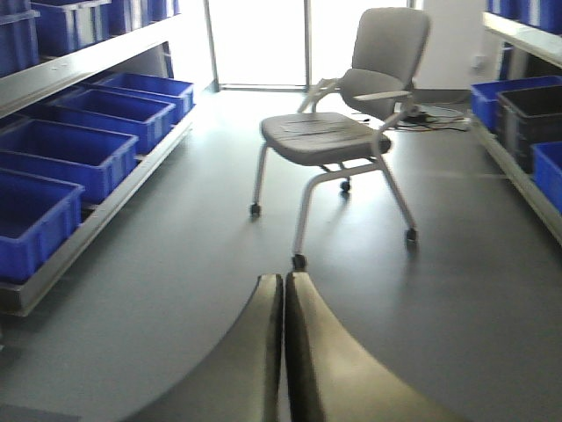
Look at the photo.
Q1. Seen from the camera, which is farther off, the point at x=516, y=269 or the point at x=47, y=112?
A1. point at x=47, y=112

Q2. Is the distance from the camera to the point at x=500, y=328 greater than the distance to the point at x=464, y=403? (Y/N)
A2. Y.

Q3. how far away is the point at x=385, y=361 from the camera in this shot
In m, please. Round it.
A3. 1.3

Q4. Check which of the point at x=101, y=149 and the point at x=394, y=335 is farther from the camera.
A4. point at x=101, y=149

